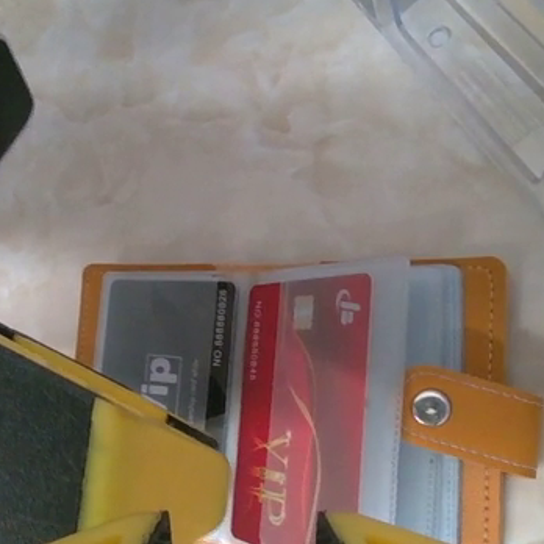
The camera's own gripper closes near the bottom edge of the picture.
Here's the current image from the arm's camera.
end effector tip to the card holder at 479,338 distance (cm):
11.4
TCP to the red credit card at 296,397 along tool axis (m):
0.091
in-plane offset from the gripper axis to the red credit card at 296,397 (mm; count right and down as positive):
(17, 35)
